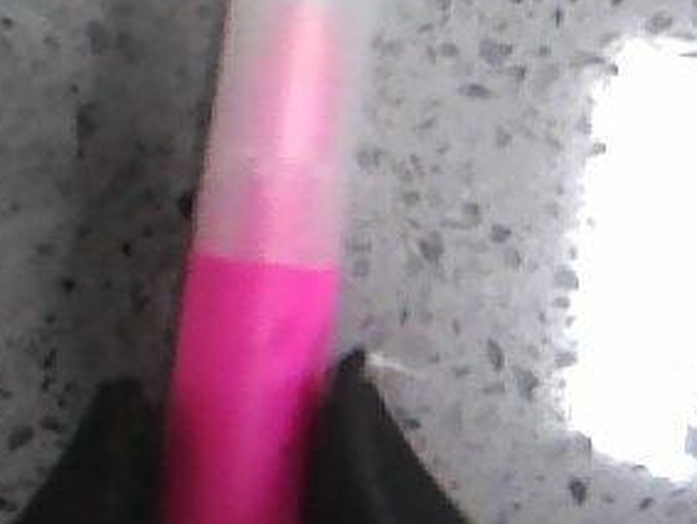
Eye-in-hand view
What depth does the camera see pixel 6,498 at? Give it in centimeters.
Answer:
about 13.3 cm
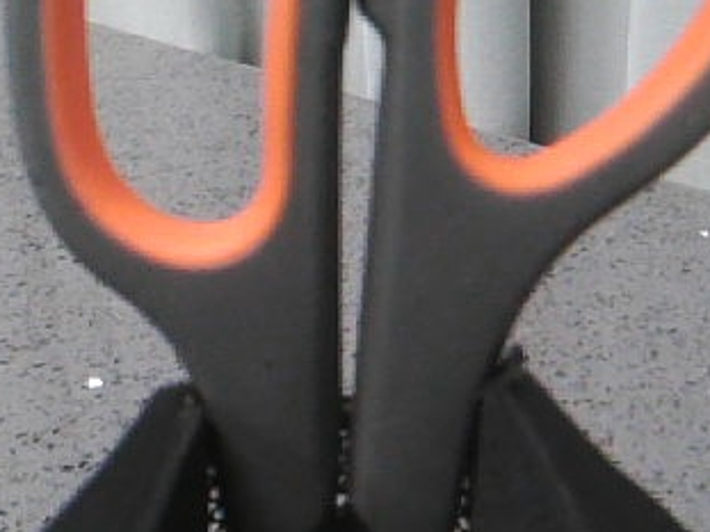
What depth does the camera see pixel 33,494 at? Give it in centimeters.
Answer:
about 29.4 cm
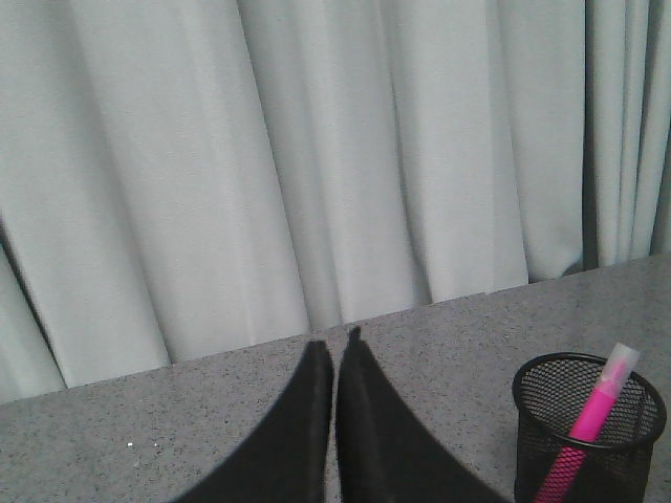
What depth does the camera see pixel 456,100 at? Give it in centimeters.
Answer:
about 54.1 cm
